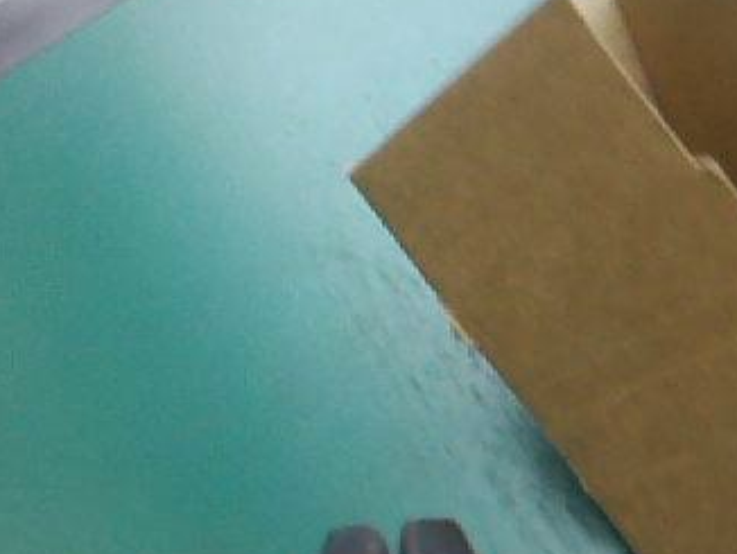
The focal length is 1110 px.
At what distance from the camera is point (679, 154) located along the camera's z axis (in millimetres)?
287

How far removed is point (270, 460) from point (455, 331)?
0.089 m

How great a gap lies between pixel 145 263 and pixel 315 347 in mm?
107

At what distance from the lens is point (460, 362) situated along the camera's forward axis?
43.0cm

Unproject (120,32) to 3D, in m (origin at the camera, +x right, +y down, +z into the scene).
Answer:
(-0.136, -0.134, 0.622)

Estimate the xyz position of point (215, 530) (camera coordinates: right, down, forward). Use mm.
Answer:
(-58, 97, 425)

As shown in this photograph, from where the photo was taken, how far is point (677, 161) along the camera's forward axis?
288 mm

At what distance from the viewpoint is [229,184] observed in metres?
0.528

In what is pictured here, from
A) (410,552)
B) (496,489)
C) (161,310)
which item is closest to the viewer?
(410,552)

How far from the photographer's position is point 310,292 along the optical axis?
0.475 metres

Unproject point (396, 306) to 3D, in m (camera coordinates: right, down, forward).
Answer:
(0.012, 0.012, 0.455)

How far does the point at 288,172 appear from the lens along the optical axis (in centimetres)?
51.9

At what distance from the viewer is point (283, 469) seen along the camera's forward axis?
0.431 metres

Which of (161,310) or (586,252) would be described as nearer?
(586,252)

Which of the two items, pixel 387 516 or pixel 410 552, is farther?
pixel 387 516

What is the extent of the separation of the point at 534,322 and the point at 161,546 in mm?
189

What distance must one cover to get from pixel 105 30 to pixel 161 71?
0.060 meters

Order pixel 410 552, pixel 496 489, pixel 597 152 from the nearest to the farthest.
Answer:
pixel 410 552
pixel 597 152
pixel 496 489

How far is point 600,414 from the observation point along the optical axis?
0.329 meters

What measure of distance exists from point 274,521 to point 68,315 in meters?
0.160

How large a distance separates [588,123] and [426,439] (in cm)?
16.3

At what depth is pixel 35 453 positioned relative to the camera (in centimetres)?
47.8

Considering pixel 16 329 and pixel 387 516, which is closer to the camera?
pixel 387 516
